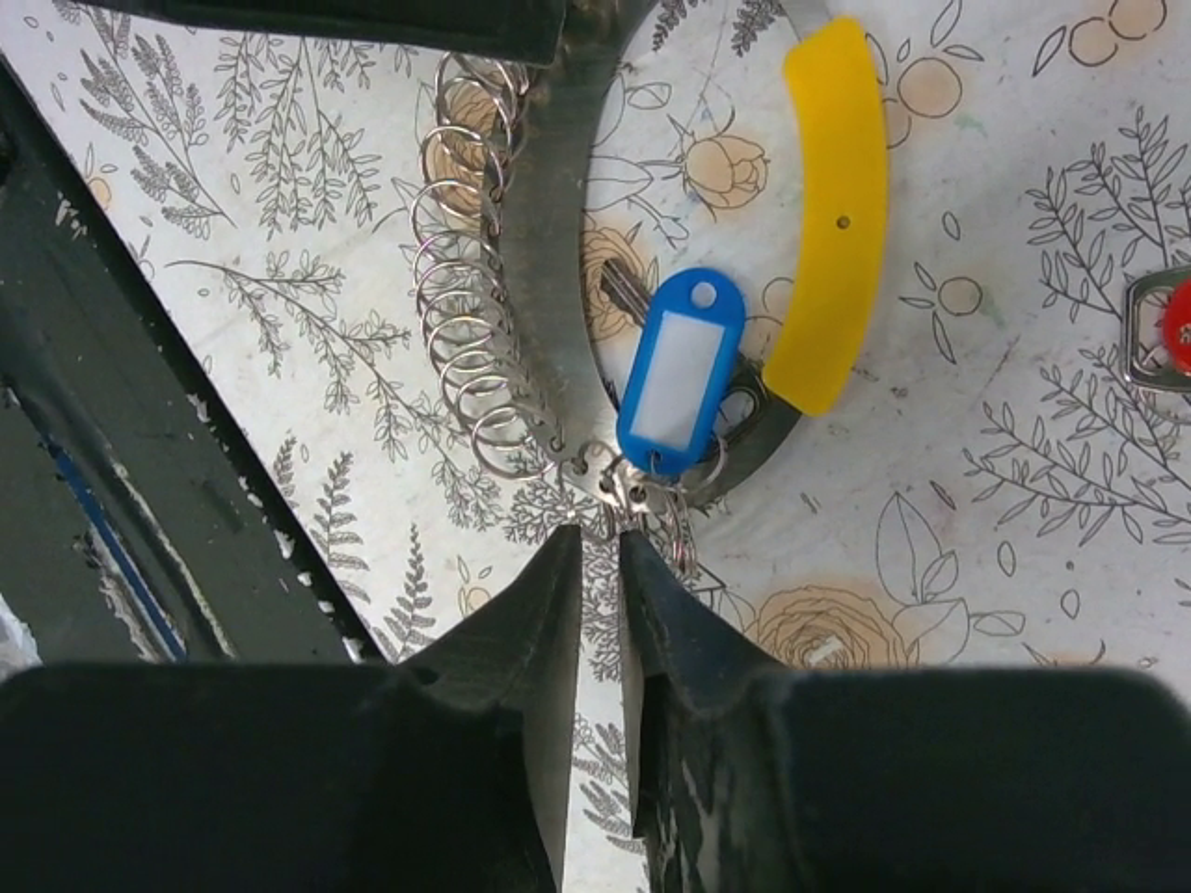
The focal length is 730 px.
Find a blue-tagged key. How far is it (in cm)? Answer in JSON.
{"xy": [693, 333], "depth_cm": 16.6}
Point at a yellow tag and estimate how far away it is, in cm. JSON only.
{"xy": [829, 69], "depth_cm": 14.9}
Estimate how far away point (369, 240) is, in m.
0.194
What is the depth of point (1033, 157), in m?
0.143
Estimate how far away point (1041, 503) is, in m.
0.151
